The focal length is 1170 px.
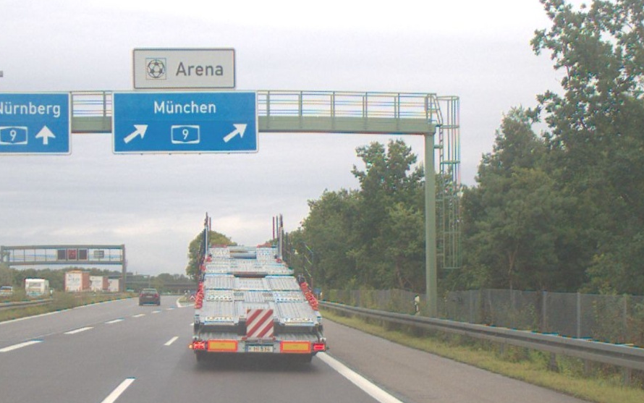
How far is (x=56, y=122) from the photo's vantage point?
4363 centimetres

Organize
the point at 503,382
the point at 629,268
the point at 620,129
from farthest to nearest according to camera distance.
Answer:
the point at 629,268 → the point at 620,129 → the point at 503,382

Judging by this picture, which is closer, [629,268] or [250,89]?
[629,268]

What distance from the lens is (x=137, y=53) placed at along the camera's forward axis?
1742 inches

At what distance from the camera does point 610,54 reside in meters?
34.7

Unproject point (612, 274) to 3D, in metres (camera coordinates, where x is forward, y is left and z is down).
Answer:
(28.48, -6.95, 1.68)

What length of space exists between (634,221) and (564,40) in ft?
15.6

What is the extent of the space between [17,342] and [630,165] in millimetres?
15837

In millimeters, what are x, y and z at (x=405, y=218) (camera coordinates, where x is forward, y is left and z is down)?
(76074, -5367, 1049)

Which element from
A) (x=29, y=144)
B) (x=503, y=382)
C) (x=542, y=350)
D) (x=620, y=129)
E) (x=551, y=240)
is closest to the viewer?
(x=503, y=382)

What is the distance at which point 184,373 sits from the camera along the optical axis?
2066cm

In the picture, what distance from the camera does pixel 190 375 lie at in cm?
1983

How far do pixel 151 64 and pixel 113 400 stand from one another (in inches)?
1185

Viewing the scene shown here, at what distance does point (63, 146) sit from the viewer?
143ft

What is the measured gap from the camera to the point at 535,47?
105 feet

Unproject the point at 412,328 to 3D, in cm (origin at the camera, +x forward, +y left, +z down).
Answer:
(3703, -285, 381)

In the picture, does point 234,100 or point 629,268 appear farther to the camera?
point 234,100

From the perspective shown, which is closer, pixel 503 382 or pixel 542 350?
pixel 503 382

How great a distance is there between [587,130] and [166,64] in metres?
18.9

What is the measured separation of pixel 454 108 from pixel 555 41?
16.4m

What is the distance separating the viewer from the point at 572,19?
28982 millimetres

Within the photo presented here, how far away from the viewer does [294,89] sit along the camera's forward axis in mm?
45051

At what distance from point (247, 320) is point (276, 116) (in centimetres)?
2439
